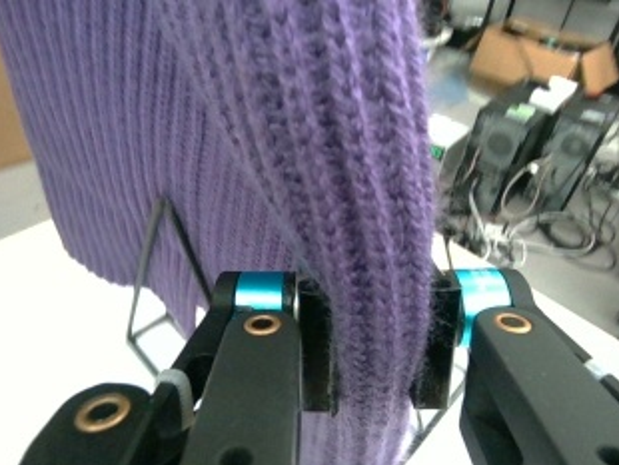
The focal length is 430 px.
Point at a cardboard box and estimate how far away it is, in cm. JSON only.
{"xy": [526, 50], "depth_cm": 211.4}
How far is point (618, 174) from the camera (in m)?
1.70
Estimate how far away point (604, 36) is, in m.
2.37
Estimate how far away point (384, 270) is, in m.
0.08
